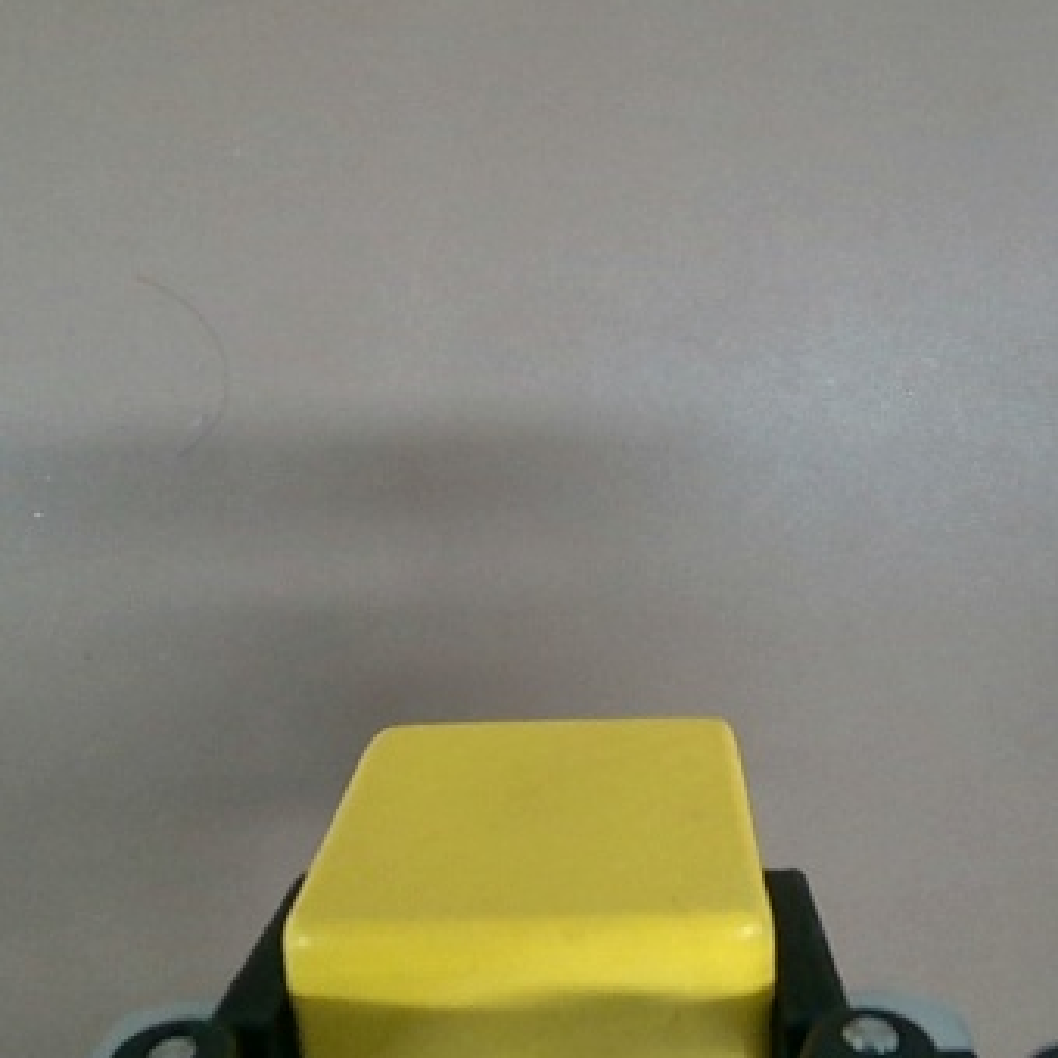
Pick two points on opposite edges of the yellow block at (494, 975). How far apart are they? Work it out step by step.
Actual span ~ 4.9 cm
Endpoints: (287, 975), (776, 975)
Span in pixels = 776 - 287 = 489 px
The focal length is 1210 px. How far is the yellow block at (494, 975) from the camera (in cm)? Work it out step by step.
Distance from the camera = focal length * actual span / span in pixels = 1210 * 4.9 / 489 = 12.1 cm
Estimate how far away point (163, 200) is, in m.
0.371
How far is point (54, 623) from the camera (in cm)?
37.6
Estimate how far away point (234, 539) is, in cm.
37.4
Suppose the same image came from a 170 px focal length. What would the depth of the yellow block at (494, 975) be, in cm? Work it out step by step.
Distance from the camera = focal length * actual span / span in pixels = 170 * 4.9 / 489 = 1.7 cm
